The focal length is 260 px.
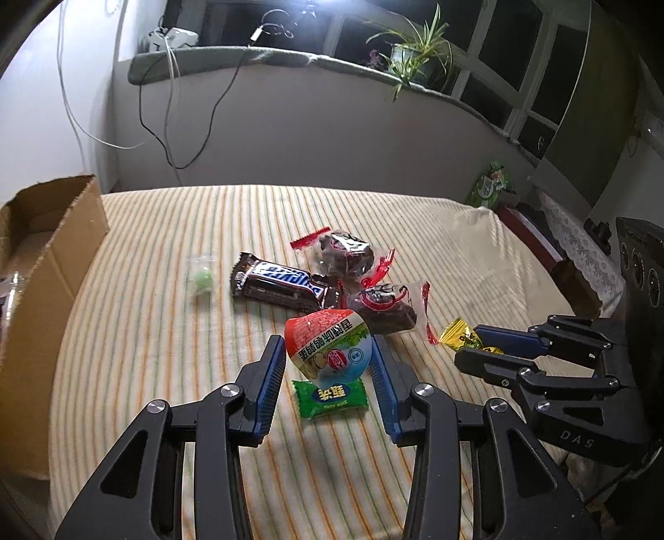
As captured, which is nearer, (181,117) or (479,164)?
(181,117)

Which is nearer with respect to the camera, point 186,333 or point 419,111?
point 186,333

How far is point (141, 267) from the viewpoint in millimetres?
175

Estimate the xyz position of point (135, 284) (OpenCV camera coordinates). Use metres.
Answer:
(-0.153, 0.007, 0.163)

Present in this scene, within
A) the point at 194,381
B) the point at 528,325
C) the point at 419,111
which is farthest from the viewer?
the point at 419,111

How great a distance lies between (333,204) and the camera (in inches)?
11.95

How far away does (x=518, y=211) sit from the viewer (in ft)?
2.648

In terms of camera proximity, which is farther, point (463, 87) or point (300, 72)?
point (463, 87)

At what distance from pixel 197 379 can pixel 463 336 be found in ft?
0.570

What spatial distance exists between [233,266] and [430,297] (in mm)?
184

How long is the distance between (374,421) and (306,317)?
0.267 ft

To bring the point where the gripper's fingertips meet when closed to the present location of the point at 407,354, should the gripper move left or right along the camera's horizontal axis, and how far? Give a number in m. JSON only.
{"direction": "right", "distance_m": 0.062}

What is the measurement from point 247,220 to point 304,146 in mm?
433

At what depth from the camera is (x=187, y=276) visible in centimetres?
18.3

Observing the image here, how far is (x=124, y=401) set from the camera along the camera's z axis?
10.4cm

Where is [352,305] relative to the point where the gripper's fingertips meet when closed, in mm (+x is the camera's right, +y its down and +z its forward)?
(18, -14, 45)

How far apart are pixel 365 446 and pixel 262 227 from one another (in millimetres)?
209

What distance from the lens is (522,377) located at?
0.317ft

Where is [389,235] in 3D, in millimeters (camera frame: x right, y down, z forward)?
(72, -46, 287)

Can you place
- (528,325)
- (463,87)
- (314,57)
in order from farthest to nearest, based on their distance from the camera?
(463,87)
(314,57)
(528,325)

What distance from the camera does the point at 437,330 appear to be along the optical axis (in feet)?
0.673

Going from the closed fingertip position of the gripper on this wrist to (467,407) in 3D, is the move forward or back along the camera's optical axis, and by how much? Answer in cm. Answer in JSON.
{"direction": "back", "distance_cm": 6.1}

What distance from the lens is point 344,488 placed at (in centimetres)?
10.5

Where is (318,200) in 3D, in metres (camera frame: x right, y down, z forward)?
(-0.011, -0.092, 0.303)

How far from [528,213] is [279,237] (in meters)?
1.142

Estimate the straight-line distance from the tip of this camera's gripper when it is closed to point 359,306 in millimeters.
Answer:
50

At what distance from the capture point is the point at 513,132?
1.414m
